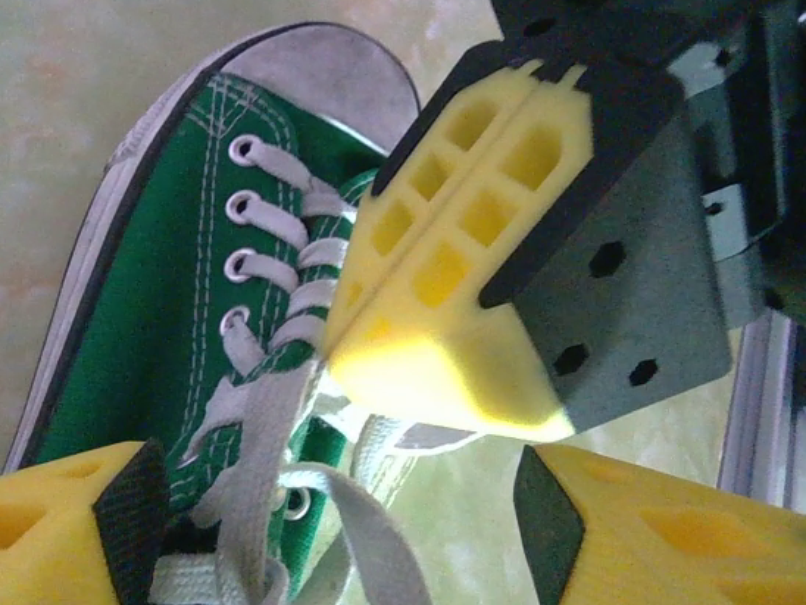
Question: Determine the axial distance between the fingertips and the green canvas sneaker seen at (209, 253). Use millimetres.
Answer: 58 millimetres from the fingertips.

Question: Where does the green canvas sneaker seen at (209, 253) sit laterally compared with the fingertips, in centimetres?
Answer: Probably 3.4 centimetres left.

